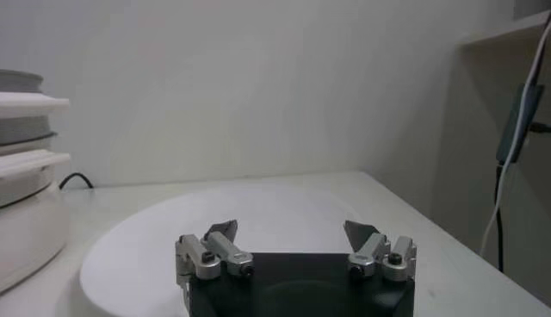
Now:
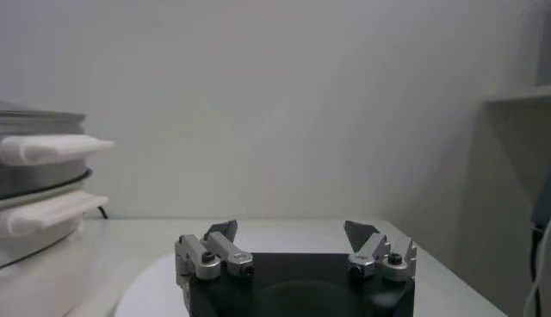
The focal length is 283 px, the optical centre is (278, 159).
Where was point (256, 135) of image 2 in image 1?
[229, 95]
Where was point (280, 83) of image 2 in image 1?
[249, 39]
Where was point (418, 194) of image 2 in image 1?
[395, 144]
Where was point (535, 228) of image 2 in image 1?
[498, 165]
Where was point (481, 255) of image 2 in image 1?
[459, 199]
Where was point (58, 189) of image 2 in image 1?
[15, 146]
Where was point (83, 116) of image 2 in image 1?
[37, 76]
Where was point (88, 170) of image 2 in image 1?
[52, 132]
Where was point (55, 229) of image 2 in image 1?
[19, 185]
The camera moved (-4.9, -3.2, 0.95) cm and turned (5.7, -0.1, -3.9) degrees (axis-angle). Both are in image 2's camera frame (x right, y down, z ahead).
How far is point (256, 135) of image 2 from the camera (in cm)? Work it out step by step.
Same point in image 1: (229, 95)
Lens distortion: small
Corrected for the turn = (229, 95) rotated by (-5.7, 0.1, 3.9) degrees = (234, 121)
Disparity in x = 234 − 256 = -22 px
Pixels from centre = 234 − 278 = -44 px
Depth = (focal length × move right − pixels from centre × move ahead) / disparity = (283 × (-4.9) − (-44) × 0.95) / (-22) = (-1386.7 − (-41.8)) / (-22) = -1344.9 / (-22) = 61.1 cm
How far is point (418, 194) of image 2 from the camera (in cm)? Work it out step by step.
Same point in image 1: (395, 144)
Lens distortion: small
Corrected for the turn = (395, 144) rotated by (-5.7, 0.1, 3.9) degrees = (395, 180)
Disparity in x = 395 − 418 = -23 px
Pixels from centre = 395 − 278 = 117 px
Depth = (focal length × move right − pixels from centre × move ahead) / disparity = (283 × (-4.9) − 117 × 0.95) / (-23) = (-1386.7 − 111.15) / (-23) = -1497.85 / (-23) = 65.1 cm
